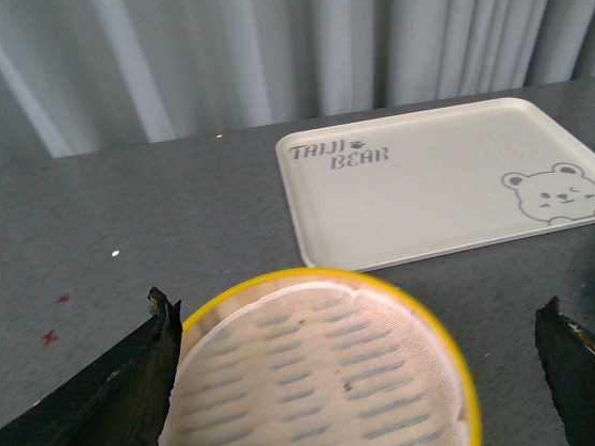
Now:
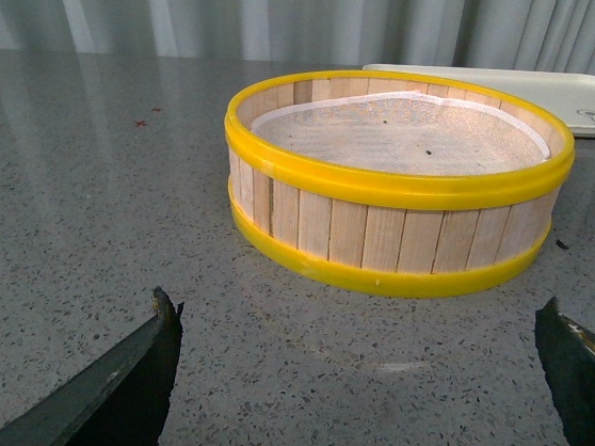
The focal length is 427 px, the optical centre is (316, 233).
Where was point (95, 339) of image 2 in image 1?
out of view
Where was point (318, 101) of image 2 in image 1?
[228, 317]
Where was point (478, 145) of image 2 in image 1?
[396, 351]
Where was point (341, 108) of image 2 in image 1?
[254, 313]
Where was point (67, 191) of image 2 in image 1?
out of view
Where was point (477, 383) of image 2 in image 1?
out of view
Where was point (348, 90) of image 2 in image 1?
[256, 294]
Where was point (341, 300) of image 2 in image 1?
out of view
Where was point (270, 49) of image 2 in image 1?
[176, 128]
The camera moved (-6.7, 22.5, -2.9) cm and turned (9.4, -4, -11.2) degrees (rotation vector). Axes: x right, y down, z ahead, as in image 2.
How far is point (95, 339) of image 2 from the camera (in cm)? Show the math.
Same point in image 1: out of view, so can't triangulate
Depth ≈ 18.9 cm
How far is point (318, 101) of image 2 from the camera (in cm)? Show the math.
Same point in image 1: (228, 317)
Lens distortion: small
With the camera's turn undone = (228, 317) rotated by (-9.4, 4, 11.2) degrees = (233, 374)
Parallax in y = 374 − 101 = 273 px
Pixels from centre = 374 − 233 = 141 px
Depth = (focal length × move down − pixels from centre × move ahead) ÷ parallax = (427 × 22.5 − 141 × (-2.9)) ÷ 273 = (9607.5 − (-408.9)) ÷ 273 = 10016.4 ÷ 273 = 36.7 cm
